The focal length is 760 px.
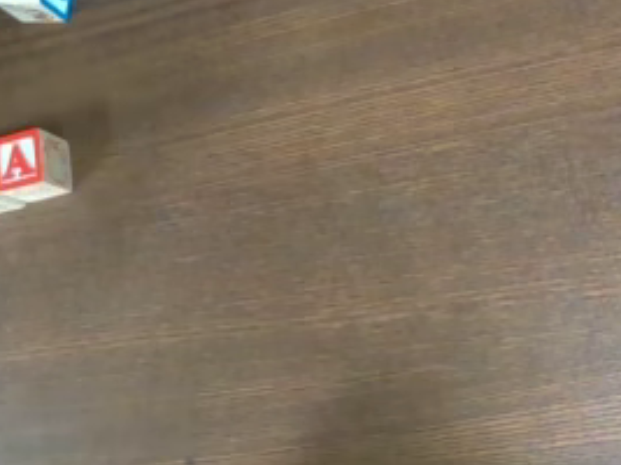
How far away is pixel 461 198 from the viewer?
1.175 feet

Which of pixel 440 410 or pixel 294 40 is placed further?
pixel 294 40

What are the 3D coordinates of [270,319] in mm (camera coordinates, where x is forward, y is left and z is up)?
(371, 20, -42)

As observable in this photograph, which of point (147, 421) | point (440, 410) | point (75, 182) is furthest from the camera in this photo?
point (75, 182)

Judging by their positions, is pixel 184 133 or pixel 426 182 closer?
pixel 426 182

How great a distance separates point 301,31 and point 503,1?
98 millimetres

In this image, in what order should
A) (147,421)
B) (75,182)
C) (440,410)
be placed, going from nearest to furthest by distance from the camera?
(440,410) → (147,421) → (75,182)

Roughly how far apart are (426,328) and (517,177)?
0.080 m

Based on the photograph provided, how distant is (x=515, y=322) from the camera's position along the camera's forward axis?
346mm

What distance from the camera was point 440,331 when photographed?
353 mm

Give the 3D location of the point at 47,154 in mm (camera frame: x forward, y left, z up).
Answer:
(386, 139, 41)

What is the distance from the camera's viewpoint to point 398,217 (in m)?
0.364

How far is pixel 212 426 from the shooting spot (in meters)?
0.371

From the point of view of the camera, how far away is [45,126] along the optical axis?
41.5 centimetres

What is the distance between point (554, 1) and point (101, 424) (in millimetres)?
303

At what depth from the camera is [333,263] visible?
0.368 metres

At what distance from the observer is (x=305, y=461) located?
0.359 meters

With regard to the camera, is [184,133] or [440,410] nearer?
[440,410]

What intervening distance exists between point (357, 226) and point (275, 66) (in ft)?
0.309

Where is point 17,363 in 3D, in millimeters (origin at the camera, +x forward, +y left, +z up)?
(400, 161, -72)

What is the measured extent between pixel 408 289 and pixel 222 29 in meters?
0.168

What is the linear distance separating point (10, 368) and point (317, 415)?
172mm

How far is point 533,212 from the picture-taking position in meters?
0.350
